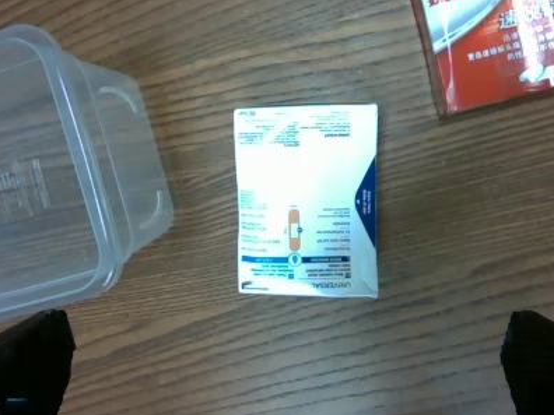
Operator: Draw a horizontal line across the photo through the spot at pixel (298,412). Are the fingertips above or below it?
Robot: In the photo, the fingertips are above the spot at pixel (298,412).
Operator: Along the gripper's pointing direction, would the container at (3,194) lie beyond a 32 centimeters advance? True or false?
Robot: False
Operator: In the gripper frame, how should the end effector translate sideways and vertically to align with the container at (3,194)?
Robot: It's 8.1 inches to the left and 3.3 inches down in the gripper's frame.
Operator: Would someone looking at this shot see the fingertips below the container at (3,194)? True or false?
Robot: True.
